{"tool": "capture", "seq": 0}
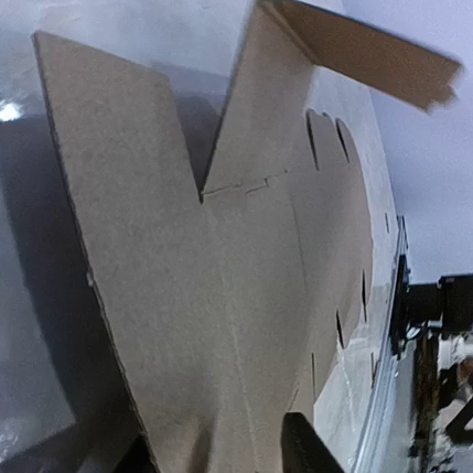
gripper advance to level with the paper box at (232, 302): 5.6 cm
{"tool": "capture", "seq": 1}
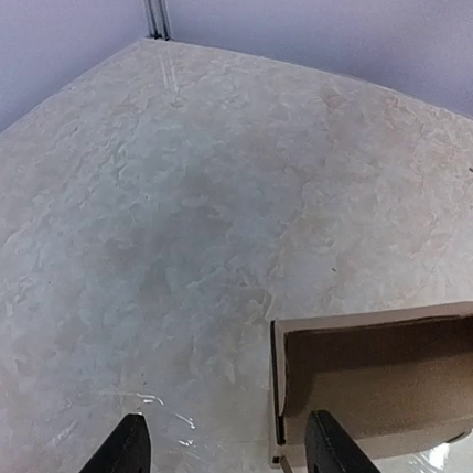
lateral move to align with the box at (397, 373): right 7.9 cm
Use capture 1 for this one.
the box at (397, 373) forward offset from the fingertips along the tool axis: 5.1 cm
